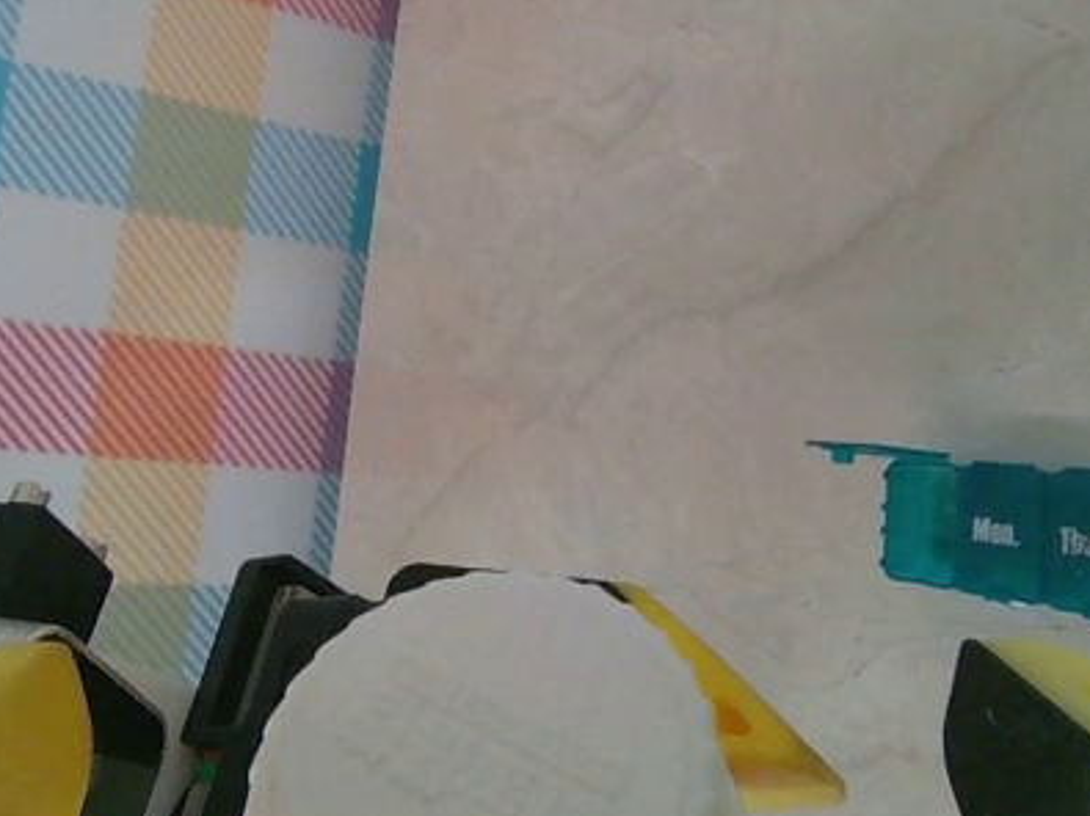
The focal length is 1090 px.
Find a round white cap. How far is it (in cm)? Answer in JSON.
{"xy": [492, 767], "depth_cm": 9.2}
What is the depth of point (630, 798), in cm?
8.9
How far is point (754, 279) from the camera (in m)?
0.45
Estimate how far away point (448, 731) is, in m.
0.10
